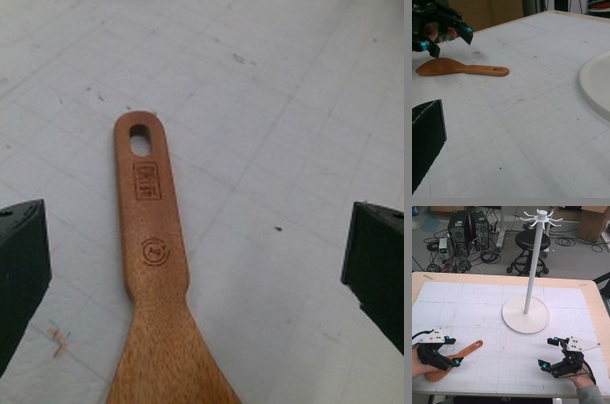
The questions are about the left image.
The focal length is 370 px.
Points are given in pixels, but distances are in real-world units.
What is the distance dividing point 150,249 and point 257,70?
14.2 centimetres

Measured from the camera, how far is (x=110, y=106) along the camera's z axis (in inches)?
7.43

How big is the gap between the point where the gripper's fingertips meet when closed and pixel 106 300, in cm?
4.9

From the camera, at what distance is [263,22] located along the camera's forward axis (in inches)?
10.14

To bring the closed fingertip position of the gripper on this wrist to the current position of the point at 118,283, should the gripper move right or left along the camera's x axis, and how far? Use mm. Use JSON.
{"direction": "left", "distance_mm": 29}

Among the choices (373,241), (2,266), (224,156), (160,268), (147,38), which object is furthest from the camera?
(147,38)

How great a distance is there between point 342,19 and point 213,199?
0.643 ft

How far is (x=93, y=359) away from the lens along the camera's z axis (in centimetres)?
12.4

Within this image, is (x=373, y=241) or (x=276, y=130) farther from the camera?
(x=276, y=130)

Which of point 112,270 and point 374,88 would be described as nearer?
point 112,270

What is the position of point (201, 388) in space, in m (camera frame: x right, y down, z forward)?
(-0.001, 0.063, 0.124)

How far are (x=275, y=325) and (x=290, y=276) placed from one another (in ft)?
0.073

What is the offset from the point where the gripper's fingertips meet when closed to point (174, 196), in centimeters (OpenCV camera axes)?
(-0.9, -1.0, 4.3)

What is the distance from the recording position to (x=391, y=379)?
0.143 m

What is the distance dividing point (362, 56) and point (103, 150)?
19.0cm

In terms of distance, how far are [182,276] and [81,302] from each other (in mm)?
39

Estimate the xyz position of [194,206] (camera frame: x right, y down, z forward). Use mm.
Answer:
(-4, 2, 166)

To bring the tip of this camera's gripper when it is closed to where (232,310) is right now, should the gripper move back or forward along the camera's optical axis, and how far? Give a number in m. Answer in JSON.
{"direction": "forward", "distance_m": 0.030}

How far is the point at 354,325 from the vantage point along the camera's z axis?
15.1 centimetres

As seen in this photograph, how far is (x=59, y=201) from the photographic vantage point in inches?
6.03

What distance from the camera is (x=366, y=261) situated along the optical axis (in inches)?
3.59

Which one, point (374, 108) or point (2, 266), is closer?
point (2, 266)

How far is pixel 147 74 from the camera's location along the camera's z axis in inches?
8.16

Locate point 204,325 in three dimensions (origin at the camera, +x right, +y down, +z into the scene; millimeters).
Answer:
(1, 47, 138)

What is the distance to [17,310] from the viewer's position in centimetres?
7.1

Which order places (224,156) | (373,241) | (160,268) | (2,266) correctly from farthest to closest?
(224,156) > (160,268) > (373,241) > (2,266)

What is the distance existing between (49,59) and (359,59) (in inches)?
7.77
